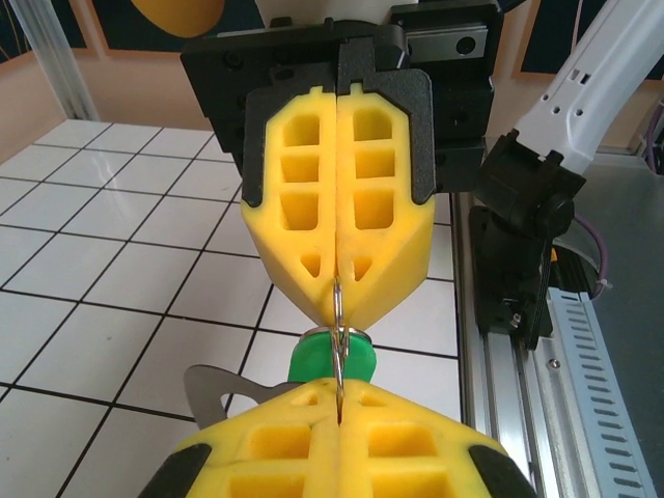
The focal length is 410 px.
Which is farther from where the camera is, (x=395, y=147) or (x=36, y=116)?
(x=36, y=116)

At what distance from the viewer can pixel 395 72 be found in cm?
11.3

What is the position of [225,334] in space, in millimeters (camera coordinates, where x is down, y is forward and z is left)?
(83, 408, 104)

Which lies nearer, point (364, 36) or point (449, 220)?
point (364, 36)

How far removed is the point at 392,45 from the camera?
0.12 metres

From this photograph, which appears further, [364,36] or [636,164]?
[636,164]

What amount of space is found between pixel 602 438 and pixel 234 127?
1.216 ft

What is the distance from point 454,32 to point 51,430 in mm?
408

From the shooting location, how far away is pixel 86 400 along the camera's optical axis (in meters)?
0.36

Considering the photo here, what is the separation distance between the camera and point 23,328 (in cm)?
41.5

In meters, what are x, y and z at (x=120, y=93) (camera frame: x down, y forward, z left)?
(-0.303, 0.782, 0.402)

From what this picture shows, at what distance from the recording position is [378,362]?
0.38m

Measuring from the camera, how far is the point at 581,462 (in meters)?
0.32

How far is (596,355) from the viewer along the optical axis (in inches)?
15.22

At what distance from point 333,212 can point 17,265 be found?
20.92 inches

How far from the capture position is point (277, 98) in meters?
0.12

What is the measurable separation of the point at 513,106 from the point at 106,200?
637mm

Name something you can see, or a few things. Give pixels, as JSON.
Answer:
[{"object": "keys", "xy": [330, 359]}]
